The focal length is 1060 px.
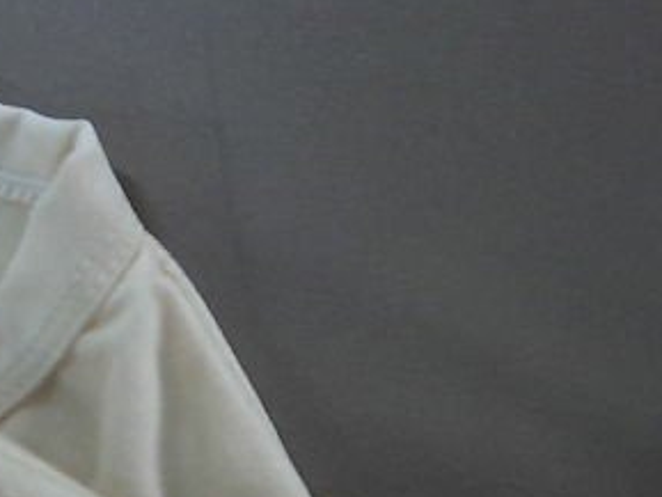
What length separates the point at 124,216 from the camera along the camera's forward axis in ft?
0.57

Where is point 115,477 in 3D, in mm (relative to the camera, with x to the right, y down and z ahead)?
(-35, 37, 168)

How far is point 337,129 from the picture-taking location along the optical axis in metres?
0.18

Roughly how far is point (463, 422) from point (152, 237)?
61mm

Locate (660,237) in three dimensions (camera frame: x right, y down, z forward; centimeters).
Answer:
(5.2, -0.2, 17.1)

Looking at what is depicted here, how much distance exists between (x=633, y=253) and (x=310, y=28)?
0.07 m

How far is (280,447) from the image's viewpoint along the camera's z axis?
0.556ft

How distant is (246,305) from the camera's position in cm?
17.7

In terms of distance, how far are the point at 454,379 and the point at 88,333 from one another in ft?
0.20

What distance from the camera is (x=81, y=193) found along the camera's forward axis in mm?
172

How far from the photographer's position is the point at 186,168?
18.4 centimetres

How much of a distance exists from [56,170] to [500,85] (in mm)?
78

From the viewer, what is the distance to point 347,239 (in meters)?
0.18

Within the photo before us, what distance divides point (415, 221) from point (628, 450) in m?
0.05

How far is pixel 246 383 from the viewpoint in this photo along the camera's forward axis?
0.17m

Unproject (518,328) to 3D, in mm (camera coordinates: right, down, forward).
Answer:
(30, 13, 171)

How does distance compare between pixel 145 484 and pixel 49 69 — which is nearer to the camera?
pixel 145 484

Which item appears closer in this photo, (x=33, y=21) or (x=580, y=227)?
(x=580, y=227)

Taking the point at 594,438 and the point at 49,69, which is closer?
the point at 594,438

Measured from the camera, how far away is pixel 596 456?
165 mm

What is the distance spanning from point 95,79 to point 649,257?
0.328 ft
